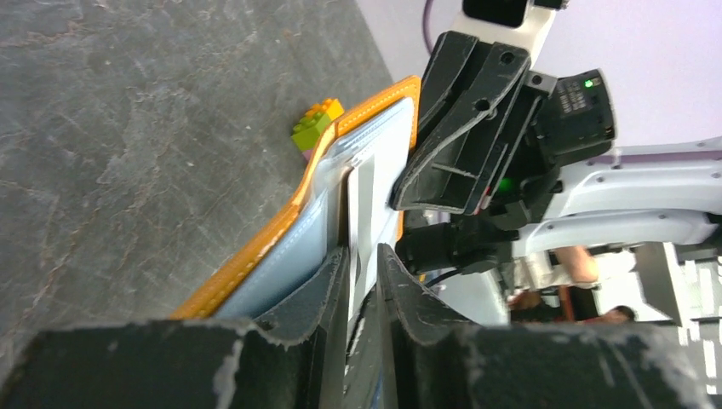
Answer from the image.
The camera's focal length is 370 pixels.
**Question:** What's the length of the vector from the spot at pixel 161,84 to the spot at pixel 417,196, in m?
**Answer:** 0.19 m

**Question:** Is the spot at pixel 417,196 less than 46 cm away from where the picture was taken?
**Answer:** yep

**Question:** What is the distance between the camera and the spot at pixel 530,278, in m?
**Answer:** 1.37 m

